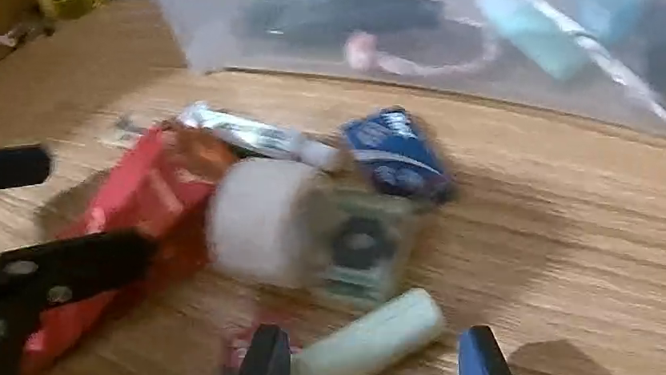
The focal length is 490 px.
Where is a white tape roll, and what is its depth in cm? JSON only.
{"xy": [270, 210], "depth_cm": 13.6}
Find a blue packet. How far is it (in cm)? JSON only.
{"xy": [390, 148], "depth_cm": 18.5}
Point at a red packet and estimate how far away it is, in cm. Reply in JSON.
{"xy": [159, 188], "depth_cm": 16.6}
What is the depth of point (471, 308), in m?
0.147
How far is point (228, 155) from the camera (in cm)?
17.6
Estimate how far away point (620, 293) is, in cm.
14.1
